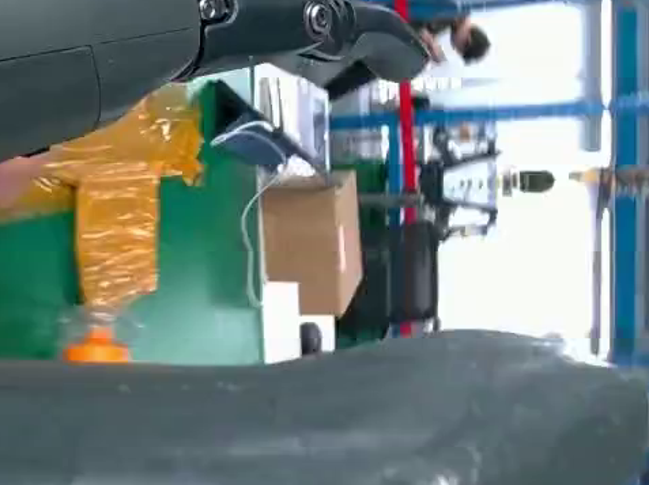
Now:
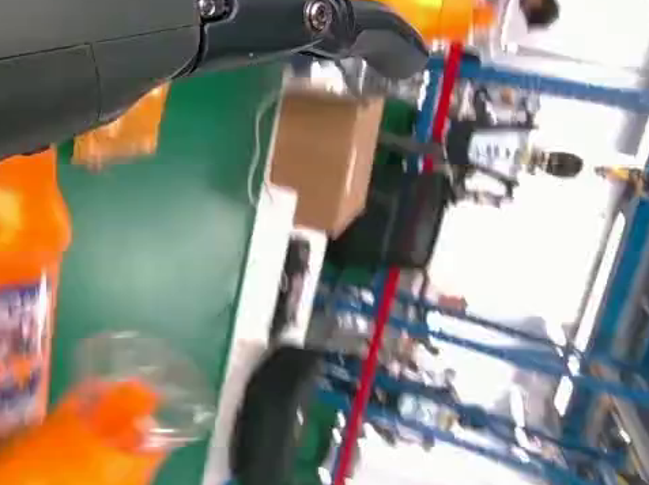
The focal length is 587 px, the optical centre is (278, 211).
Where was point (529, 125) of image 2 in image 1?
[493, 152]
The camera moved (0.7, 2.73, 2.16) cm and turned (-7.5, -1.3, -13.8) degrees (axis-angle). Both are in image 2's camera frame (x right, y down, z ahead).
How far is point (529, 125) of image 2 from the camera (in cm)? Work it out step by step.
In image 1: (493, 152)
Lens distortion: small
Without the rotation = (493, 152) rotated by (7.5, 1.3, 13.8) degrees = (529, 129)
Shift in y = 129 - 125 = 4 px, too small to triangulate
Depth ≈ 302.2 cm
